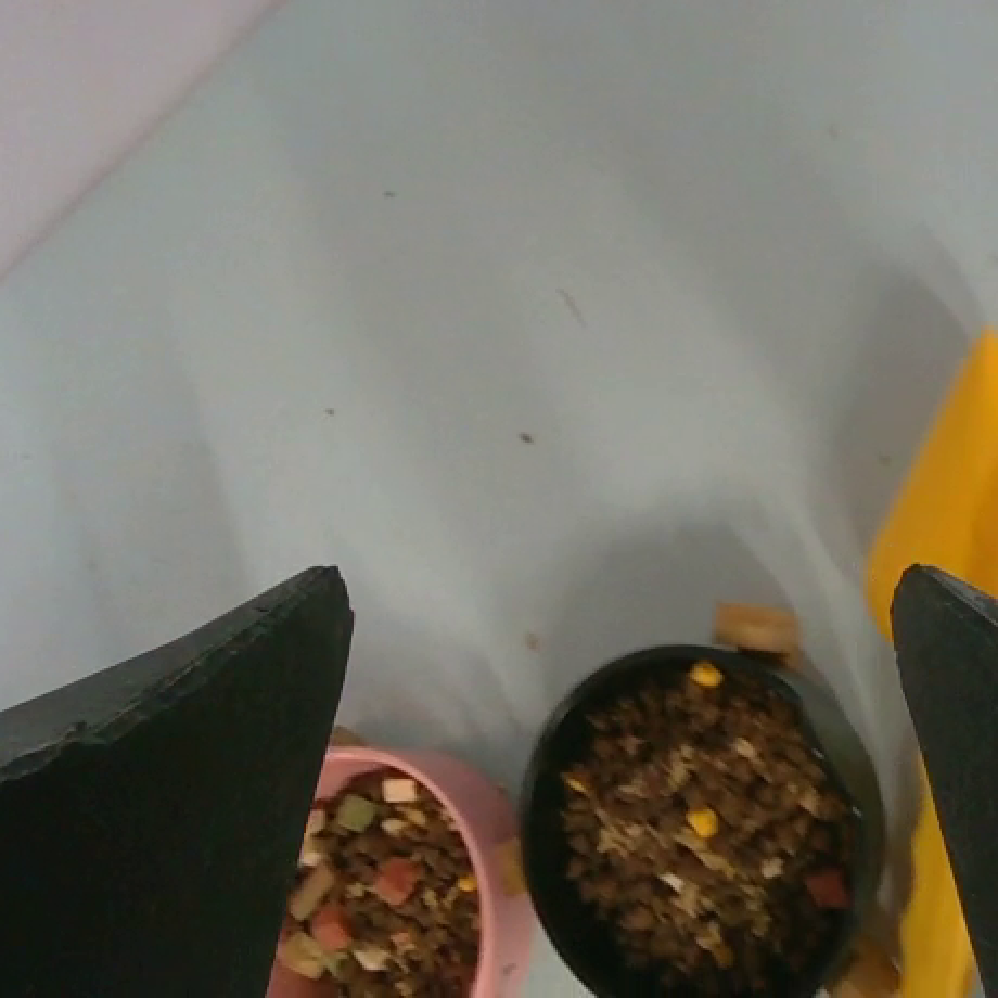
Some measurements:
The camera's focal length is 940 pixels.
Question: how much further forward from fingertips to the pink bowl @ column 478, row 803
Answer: 5 centimeters

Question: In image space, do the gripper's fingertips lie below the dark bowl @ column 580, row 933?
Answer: no

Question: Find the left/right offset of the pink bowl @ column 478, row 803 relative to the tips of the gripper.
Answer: left 6 centimeters

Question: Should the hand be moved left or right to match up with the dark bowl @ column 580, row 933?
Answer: left

